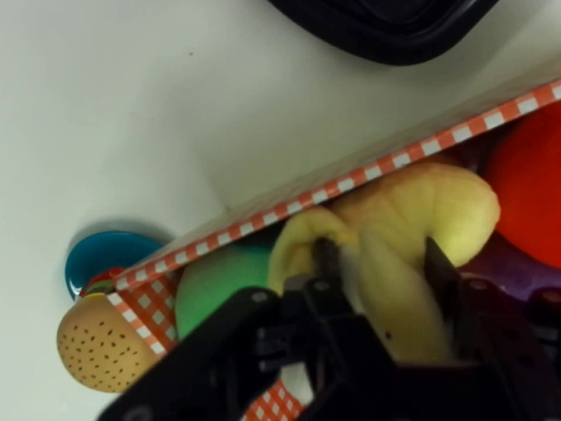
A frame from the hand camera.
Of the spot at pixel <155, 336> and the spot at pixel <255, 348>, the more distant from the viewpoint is the spot at pixel <155, 336>.
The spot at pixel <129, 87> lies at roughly 25.5 cm from the camera.
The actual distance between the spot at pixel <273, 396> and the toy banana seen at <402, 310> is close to 12.7 cm.
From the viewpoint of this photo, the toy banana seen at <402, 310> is 13.3 cm away.
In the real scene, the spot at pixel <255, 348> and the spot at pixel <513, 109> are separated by 10.5 cm, point to point.
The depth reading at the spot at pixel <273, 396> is 23.1 cm.
